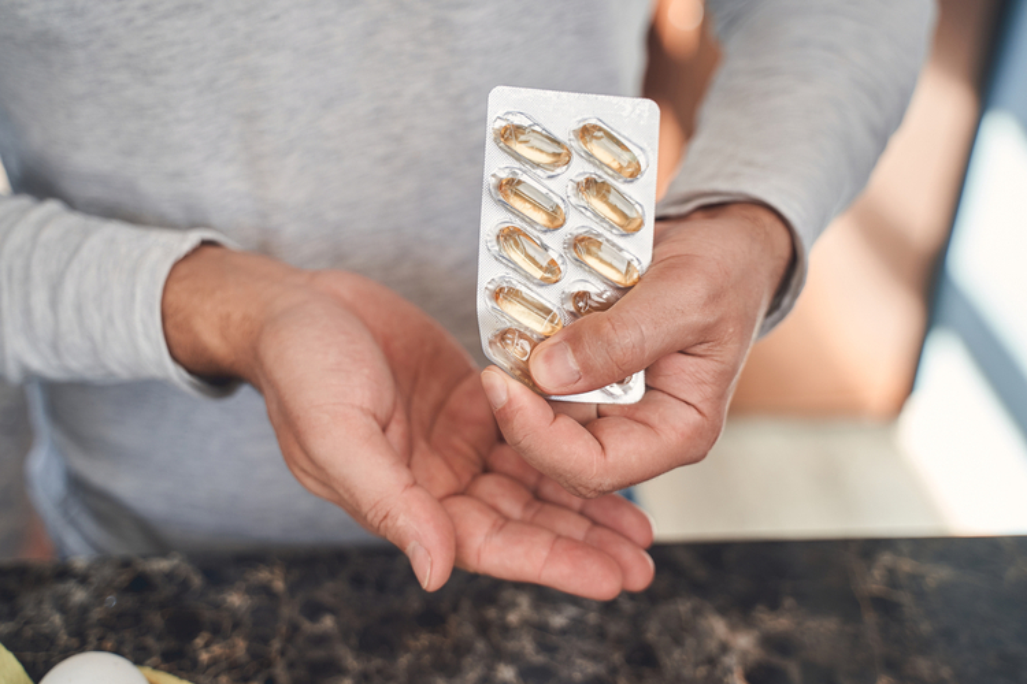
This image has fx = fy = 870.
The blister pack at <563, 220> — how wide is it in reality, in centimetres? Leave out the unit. 5.6
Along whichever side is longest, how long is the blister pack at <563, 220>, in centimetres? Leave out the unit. 9.9
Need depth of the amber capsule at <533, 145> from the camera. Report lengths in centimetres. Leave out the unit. 27.9
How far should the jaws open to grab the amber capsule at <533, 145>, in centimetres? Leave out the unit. 1.1
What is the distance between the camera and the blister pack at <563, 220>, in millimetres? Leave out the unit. 290
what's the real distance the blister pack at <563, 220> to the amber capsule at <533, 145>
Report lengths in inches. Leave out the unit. 1.1
